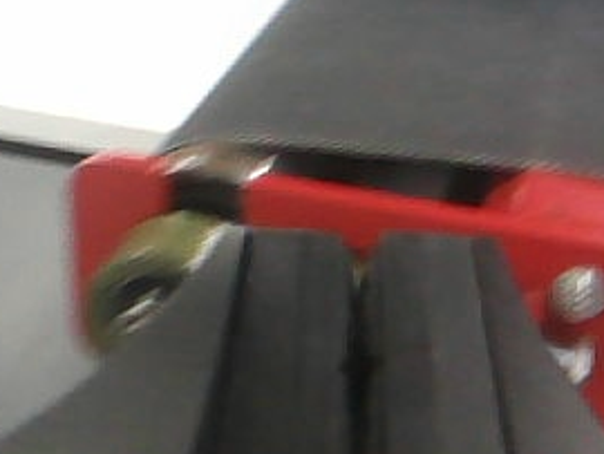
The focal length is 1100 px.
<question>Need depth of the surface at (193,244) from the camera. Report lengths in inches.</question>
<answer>Depth: 15.0 inches.</answer>
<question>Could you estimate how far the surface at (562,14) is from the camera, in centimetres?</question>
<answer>The surface at (562,14) sits about 56.3 centimetres away.</answer>
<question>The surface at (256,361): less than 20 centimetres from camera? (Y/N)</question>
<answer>Y.</answer>
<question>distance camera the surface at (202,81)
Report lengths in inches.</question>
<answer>Roughly 21.9 inches.</answer>
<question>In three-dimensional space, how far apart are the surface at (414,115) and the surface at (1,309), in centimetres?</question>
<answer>About 114.2 centimetres apart.</answer>
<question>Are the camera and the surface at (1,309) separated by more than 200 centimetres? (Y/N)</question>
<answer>N.</answer>
